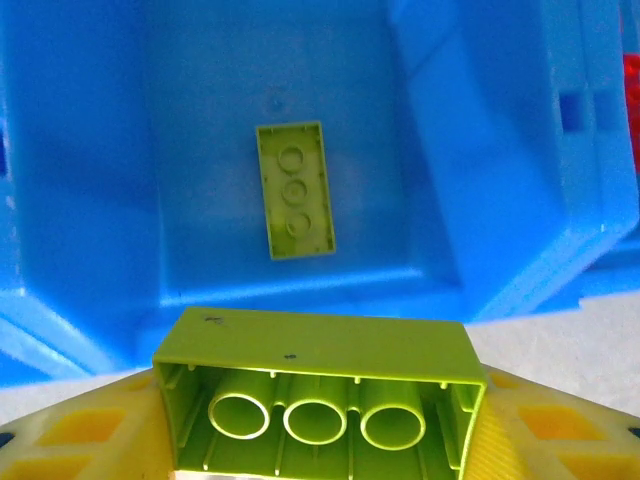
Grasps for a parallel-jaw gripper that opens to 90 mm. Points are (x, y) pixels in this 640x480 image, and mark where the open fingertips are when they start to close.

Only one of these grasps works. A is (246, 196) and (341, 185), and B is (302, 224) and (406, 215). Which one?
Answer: A

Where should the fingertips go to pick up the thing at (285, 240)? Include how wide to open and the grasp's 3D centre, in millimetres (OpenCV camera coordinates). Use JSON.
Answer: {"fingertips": [[240, 198], [347, 186]], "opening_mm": 55, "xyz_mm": [-10, -25, 199]}

